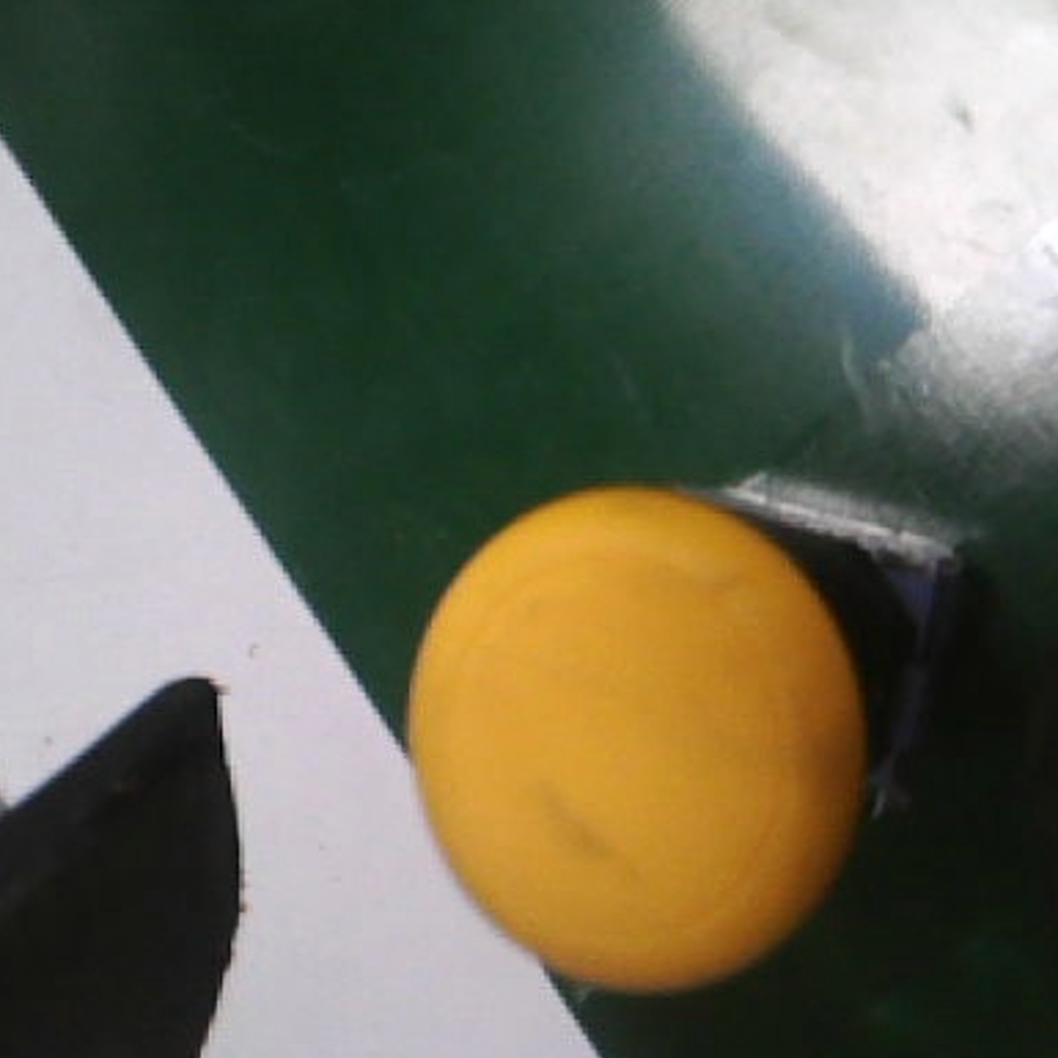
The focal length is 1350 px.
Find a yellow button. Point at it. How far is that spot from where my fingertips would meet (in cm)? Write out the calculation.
Where the fingertips would meet: pixel (653, 768), depth ≈ 11.7 cm
Yellow button: pixel (636, 715), depth ≈ 10.1 cm
Forward = object depth - fingertip depth = 10.1 - 11.7 = -1.6 cm
Right of the fingertips ≈ -0.2 cm
Down from the fingertips ≈ -0.8 cm
Distance = √(forward² + right² + down²) = √((-1.6)² + (-0.2)² + (-0.8)²) = 1.8 cm
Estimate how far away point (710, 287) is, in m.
0.182
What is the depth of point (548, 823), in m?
0.102
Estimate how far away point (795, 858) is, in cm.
9.8
